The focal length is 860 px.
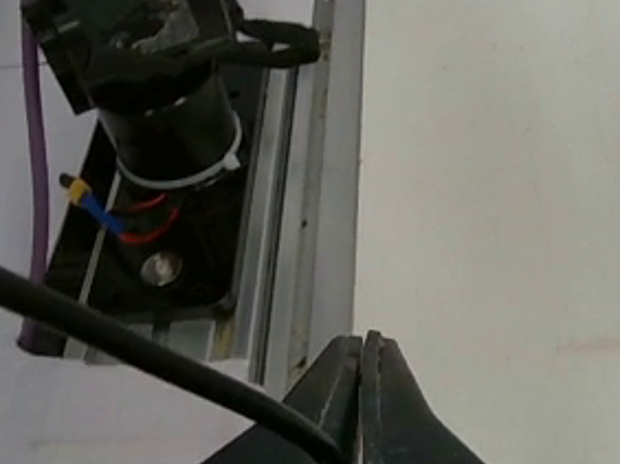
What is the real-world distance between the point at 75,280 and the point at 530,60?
27.1cm

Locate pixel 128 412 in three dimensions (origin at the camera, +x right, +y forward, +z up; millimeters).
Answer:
(-77, 376, -78)

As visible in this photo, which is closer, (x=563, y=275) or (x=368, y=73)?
(x=563, y=275)

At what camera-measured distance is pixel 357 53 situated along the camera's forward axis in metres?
0.521

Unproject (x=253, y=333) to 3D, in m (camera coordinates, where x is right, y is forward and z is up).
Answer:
(-0.024, 0.393, -0.046)

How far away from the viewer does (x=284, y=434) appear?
0.098 metres

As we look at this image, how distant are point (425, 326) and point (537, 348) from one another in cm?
5.0

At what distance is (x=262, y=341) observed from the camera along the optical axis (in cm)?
39.3

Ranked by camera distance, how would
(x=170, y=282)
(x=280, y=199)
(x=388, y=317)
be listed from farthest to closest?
(x=280, y=199) → (x=170, y=282) → (x=388, y=317)

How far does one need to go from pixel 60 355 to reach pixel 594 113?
11.44 inches

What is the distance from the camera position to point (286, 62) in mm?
469

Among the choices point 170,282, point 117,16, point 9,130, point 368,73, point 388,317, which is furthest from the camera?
point 9,130

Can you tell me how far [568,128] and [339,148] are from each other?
0.399ft

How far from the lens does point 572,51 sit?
0.477 meters

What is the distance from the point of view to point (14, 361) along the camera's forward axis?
409mm

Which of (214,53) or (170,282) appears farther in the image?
(170,282)

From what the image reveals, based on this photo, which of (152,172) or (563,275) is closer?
(563,275)

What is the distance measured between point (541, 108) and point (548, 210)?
0.073 m

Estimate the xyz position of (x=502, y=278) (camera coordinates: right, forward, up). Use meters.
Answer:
(0.087, 0.382, -0.021)

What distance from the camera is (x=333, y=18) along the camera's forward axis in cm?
55.2

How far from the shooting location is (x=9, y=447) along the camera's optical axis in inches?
14.82

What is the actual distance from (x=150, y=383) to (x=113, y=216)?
0.088 meters

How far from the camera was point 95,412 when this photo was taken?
1.245 ft
